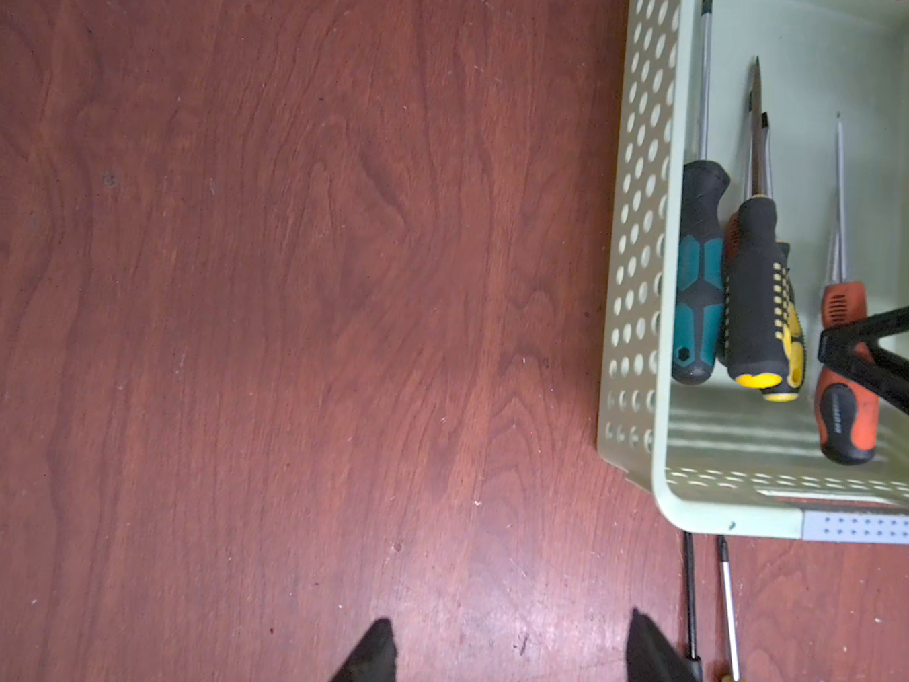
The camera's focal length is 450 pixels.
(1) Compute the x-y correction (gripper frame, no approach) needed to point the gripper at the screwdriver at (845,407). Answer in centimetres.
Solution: right: 15.8cm and down: 2.6cm
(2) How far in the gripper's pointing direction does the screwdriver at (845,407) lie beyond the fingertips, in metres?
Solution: 0.125m
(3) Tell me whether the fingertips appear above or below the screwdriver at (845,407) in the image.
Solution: below
